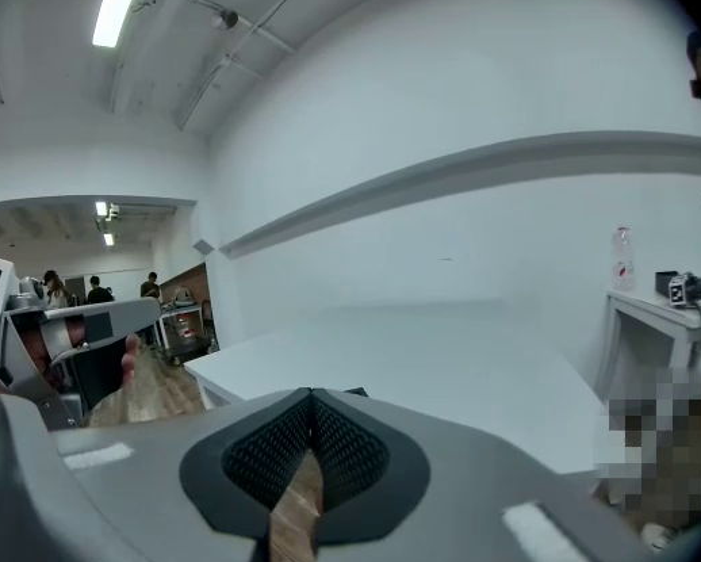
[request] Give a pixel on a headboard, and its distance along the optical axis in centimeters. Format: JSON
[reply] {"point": null, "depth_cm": null}
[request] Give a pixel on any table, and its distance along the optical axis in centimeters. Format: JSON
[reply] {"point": [426, 358], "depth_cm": 45}
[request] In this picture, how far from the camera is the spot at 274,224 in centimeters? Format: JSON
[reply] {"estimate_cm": 152}
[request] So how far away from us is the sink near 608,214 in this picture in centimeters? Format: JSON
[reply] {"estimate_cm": null}
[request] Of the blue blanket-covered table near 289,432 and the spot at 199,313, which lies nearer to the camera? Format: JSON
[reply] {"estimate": null}
